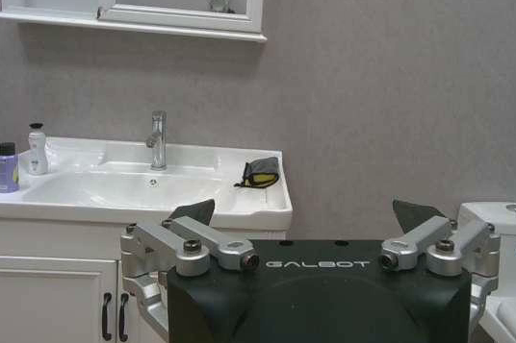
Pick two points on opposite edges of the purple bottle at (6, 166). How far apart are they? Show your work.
Actual span ≈ 12.7 cm
Endpoints: (6, 142), (8, 192)
Span in pixels = √((8 − 6)² + (192 − 142)²) = 50 px
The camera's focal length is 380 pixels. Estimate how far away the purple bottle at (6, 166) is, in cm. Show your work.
Depth = focal length × actual span ÷ span in pixels = 380 × 12.7 ÷ 50 = 96.5 cm
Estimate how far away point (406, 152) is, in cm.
133.1
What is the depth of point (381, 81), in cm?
128.4
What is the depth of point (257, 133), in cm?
128.6
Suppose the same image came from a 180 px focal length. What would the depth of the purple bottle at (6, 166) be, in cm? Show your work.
Depth = focal length × actual span ÷ span in pixels = 180 × 12.7 ÷ 50 = 45.7 cm
